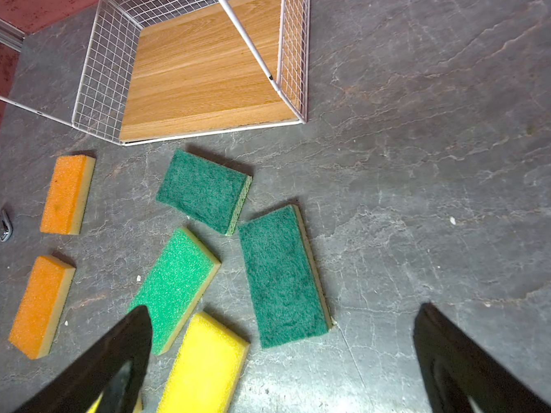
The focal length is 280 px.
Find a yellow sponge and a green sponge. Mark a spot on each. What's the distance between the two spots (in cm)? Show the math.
Yellow sponge: pixel (211, 357), depth ≈ 28.1 cm
Green sponge: pixel (287, 298), depth ≈ 26.5 cm
Gap across the image ≈ 10.1 cm
Depth gap = 28.1 - 26.5 = 1.6 cm
Total distance = √(gap across the image² + depth gap²) = √(10.1² + 1.6²) = 10.2 cm
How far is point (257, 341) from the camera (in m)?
0.287
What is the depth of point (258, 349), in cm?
28.5
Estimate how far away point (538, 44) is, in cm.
25.2
